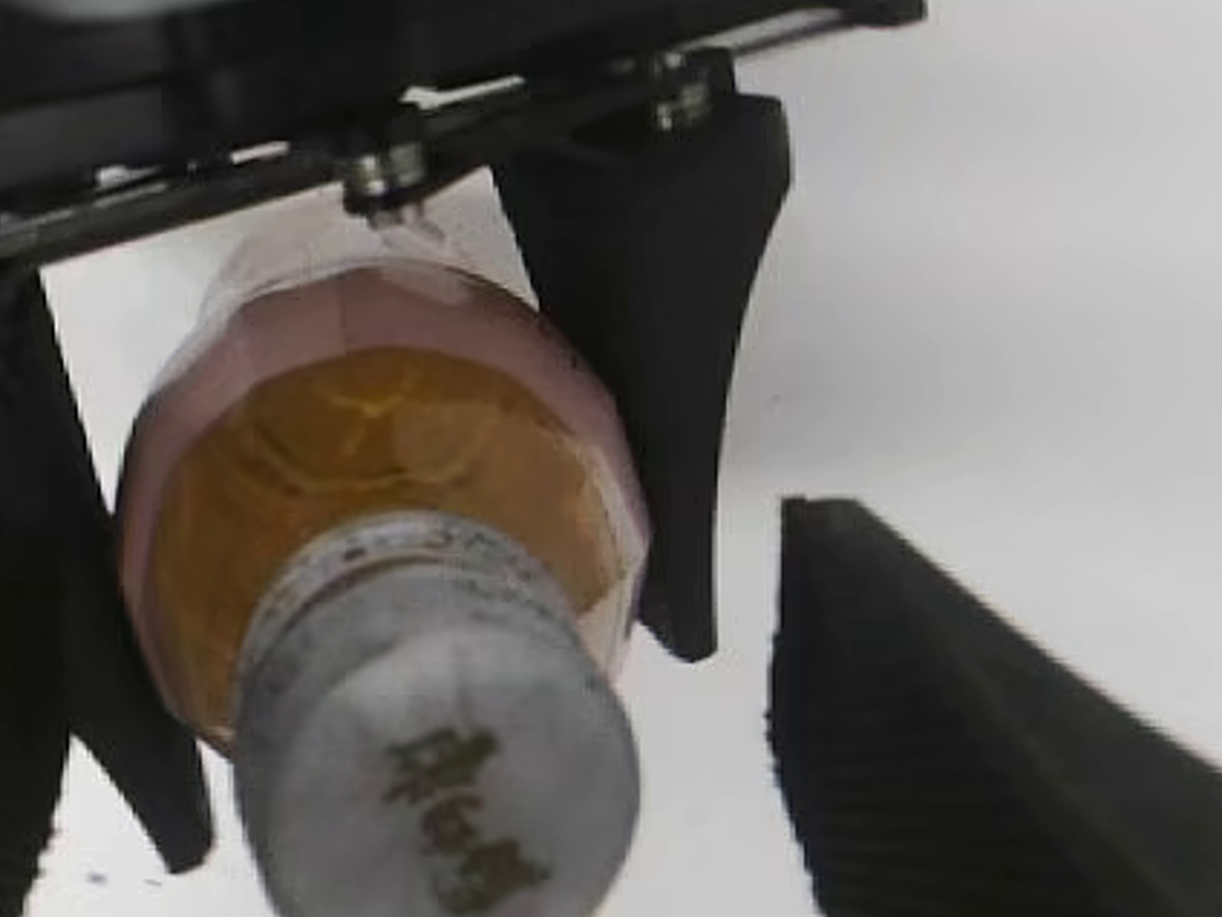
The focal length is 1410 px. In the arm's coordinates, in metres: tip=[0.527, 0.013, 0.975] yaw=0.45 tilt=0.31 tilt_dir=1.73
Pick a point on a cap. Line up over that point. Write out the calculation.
Cap: pixel (430, 794)
Going straight down, the gripper lands at: (431, 615)
Error right in the image ≈ -0.003 m
Error up in the image ≈ -0.005 m
Image right, in the arm's axes = (cos(yaw), sin(yaw)) = (cos(0.45), sin(0.45)) = (0.900, 0.435)
Image up, in the arm's axes = (-sin(yaw), cos(yaw)) = (-0.435, 0.900)
Move = error right × image right + error up × image up = -0.003 × (0.900, 0.435) + (-0.005) × (-0.435, 0.900) = (-0.001, -0.006) m
New position = tip + move = (0.527, 0.013) + (-0.001, -0.006) = (0.526, 0.007) m
Distance to move = √((-0.001)² + (-0.006)²) = 0.006 m
Lined up to begin with (within 0.02 m)? 0.006 < 0.02, so yes
